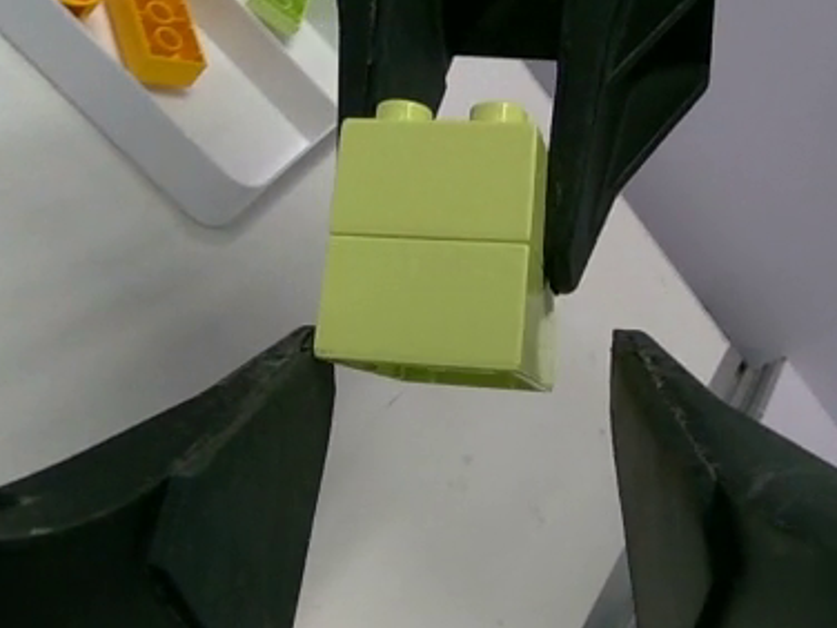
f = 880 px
> Suppose the translucent orange lego near [152, 27] gets bumped leftward in the photo. Does that move it toward the centre?
No.
> When rendering a z-buffer whose values increase with distance from the camera, which has the smaller value, the translucent orange lego near [152, 27] or the yellow-green lego near [435, 283]?
The yellow-green lego.
> If a finger tracing straight across the picture must touch the yellow-green lego near [435, 283] before the translucent orange lego near [152, 27], does it start from the right or left?
Right.
